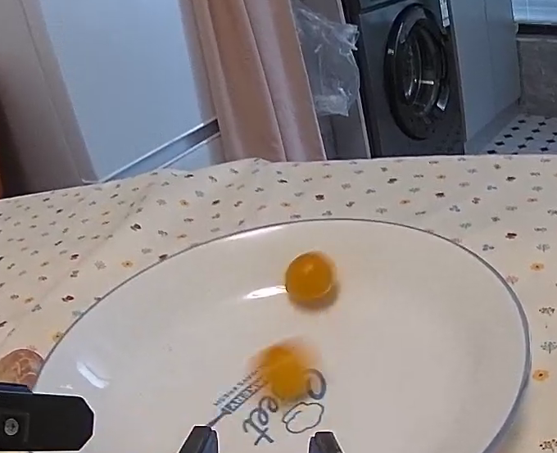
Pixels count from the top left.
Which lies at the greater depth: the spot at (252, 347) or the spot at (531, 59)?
The spot at (531, 59).
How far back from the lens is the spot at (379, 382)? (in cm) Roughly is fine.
~25 centimeters.
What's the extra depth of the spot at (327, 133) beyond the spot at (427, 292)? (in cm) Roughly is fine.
~131 centimeters.
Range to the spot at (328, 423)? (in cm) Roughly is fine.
~24 centimeters.
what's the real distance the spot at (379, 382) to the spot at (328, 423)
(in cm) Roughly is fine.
~3 centimeters.
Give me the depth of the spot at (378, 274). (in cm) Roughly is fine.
~30 centimeters.
